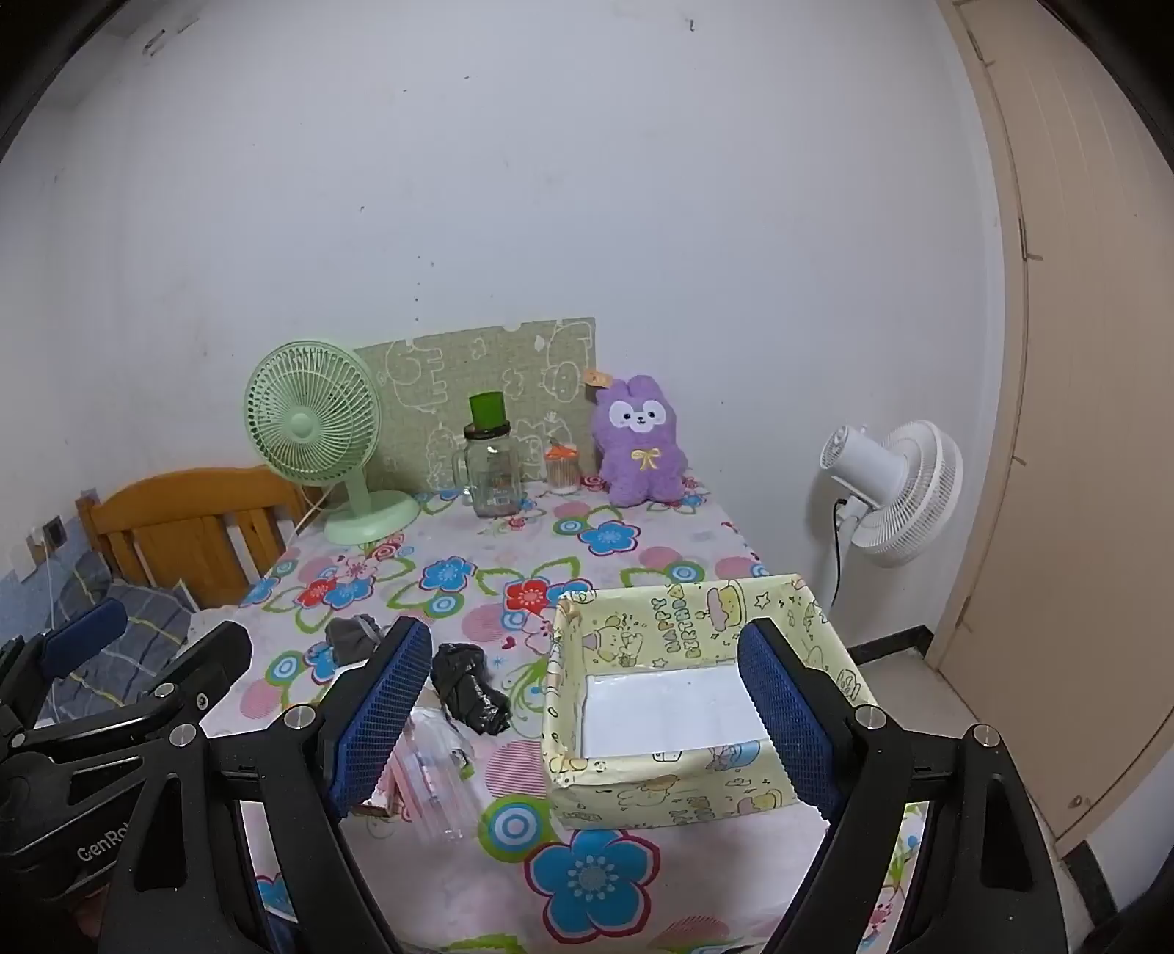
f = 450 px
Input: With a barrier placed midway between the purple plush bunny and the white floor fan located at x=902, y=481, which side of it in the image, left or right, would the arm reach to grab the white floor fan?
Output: right
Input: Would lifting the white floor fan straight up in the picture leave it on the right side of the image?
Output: yes
